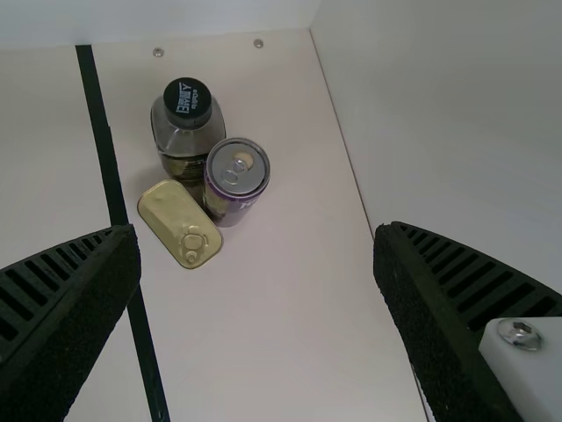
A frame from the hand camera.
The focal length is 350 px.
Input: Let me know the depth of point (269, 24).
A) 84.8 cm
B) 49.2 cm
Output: B
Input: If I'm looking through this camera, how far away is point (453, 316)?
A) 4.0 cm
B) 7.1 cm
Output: B
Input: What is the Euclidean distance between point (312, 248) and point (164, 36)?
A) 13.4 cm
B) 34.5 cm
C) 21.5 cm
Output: B
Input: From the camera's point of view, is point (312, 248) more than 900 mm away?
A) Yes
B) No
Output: B
